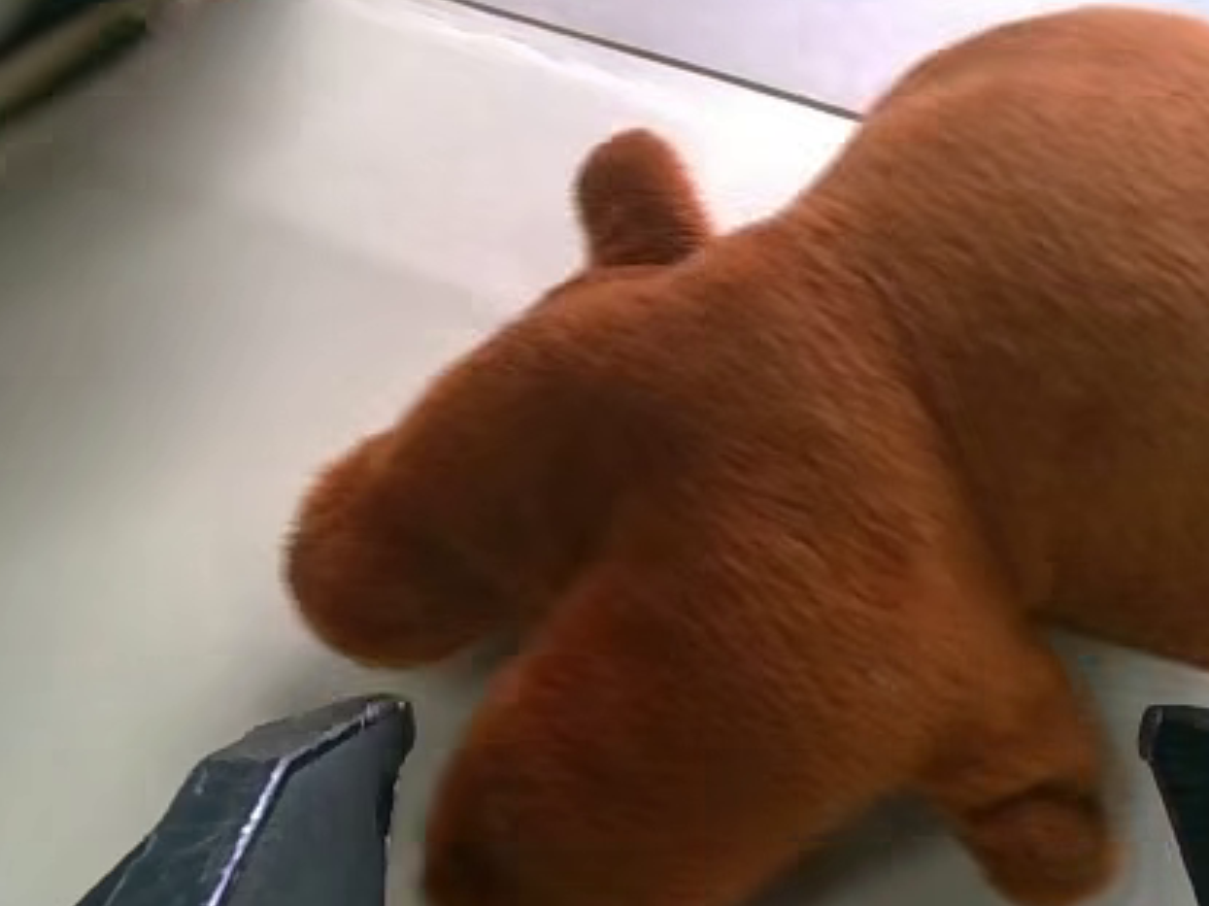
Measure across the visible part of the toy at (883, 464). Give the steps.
True span: about 6.4 cm
Edge pixels: (806, 188), (1005, 895)
Span in pixels = sqrt((1005 - 806)^2 + (895 - 188)^2) = 734 px
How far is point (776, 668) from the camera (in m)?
0.087
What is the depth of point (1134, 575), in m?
0.096
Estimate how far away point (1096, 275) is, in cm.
8.8
